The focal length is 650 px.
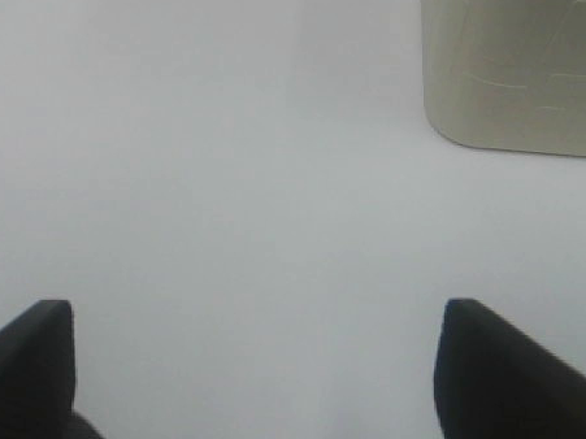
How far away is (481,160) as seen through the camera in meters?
0.40

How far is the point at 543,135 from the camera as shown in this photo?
1.255ft

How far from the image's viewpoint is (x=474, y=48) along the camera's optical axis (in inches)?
13.05

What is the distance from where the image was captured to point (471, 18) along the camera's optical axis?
0.32m

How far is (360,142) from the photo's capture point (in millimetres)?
402

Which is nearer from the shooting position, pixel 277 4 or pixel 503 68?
pixel 503 68

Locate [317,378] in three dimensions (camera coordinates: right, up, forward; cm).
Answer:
(1.2, -7.8, 32.8)

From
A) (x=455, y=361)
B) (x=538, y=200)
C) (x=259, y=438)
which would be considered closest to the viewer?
(x=455, y=361)

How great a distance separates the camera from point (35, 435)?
101mm

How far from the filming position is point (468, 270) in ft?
1.18

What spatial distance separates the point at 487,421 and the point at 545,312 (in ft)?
0.88

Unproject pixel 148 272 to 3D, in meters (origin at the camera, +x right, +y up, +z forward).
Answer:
(-0.078, -0.029, 0.351)

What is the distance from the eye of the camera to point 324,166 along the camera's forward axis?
0.39 metres

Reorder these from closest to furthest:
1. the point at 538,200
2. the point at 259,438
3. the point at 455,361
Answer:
the point at 455,361, the point at 259,438, the point at 538,200

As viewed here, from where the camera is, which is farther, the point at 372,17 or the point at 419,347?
the point at 372,17

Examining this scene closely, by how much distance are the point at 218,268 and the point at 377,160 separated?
118mm

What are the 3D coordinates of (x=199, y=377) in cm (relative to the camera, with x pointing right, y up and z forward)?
(-4.6, -7.8, 32.5)

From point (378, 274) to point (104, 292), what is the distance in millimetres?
147

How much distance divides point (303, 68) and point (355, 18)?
0.199 feet

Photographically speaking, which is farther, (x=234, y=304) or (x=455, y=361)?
(x=234, y=304)

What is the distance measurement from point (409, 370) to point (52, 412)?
248mm

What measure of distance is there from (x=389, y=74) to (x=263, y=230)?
0.476 feet

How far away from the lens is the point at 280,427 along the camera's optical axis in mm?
315
